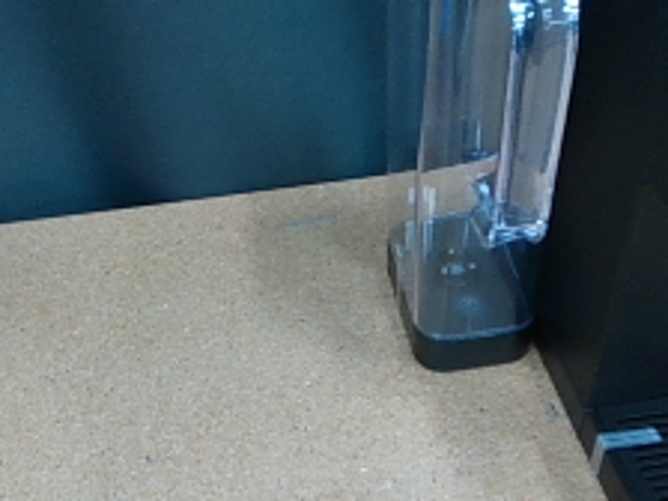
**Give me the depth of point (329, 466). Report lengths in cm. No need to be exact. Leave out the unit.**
53

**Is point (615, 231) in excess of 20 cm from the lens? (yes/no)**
Yes.

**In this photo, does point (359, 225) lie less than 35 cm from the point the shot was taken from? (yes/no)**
No.

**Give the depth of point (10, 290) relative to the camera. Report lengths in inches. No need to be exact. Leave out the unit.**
26

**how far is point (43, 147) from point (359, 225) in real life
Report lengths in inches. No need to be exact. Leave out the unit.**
10

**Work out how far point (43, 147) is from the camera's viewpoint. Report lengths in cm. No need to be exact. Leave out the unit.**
70

